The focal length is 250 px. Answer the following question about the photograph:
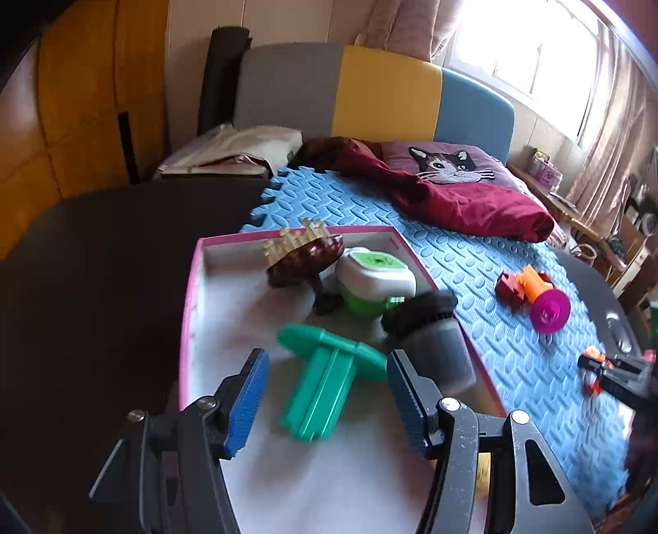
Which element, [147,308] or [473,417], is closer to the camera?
[473,417]

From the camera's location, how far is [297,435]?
0.107 meters

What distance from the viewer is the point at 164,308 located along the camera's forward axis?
19.7 cm

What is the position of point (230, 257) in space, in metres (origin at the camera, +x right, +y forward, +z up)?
(-0.085, 0.213, 0.026)

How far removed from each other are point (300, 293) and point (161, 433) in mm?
158

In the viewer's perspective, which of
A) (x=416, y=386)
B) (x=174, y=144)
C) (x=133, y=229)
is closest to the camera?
(x=416, y=386)

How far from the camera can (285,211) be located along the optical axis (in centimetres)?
29.8

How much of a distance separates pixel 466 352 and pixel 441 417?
88 millimetres

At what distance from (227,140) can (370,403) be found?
711 mm

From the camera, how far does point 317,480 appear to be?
115mm

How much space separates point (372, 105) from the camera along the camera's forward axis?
2.352 feet

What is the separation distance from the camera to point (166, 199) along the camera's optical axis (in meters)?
0.330

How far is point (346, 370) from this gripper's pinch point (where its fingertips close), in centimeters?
1.6

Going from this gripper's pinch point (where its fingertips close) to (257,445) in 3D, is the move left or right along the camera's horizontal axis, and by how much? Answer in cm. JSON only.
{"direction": "left", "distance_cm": 4.1}

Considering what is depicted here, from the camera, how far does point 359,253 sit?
0.188 meters

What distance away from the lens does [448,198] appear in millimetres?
311

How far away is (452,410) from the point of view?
0.069m

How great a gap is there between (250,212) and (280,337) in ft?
0.680

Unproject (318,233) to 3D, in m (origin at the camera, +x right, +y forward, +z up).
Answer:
(-0.006, 0.177, 0.038)

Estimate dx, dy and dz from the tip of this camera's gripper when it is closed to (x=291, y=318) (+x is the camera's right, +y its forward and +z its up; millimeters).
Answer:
(-27, 61, 11)

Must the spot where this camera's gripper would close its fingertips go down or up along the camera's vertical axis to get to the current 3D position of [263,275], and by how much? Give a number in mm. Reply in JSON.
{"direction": "up", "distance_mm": 45}

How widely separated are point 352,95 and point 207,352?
918mm

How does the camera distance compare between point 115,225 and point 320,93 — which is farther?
point 320,93

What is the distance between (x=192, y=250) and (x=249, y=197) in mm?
126

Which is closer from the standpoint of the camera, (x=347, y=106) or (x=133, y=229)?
(x=133, y=229)

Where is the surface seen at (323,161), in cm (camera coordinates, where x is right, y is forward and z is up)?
(-0.9, 59.7, 32.4)

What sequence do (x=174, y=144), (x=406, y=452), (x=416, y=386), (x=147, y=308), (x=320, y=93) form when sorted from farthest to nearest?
(x=174, y=144)
(x=320, y=93)
(x=147, y=308)
(x=406, y=452)
(x=416, y=386)
